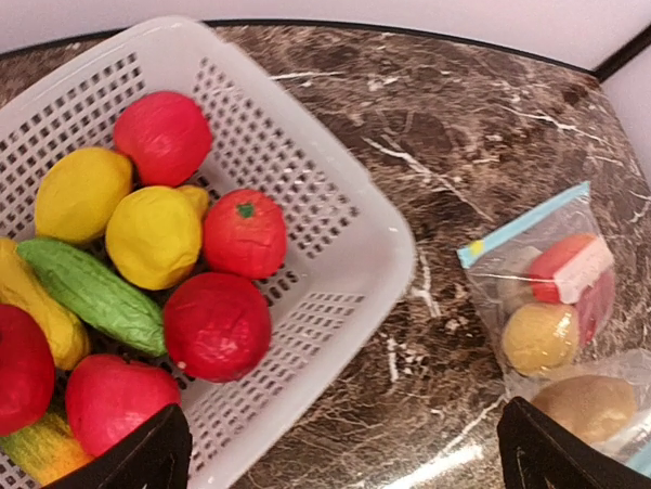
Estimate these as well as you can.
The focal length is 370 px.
Q: Checking alignment with the white basket at 368,218: does the arm go left or right? Format: JSON
A: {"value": "right"}
Q: Along the approach axis only, how far from the fingertips to the white basket at 368,218 (centimeters)? Format: JSON
A: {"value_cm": 15.4}
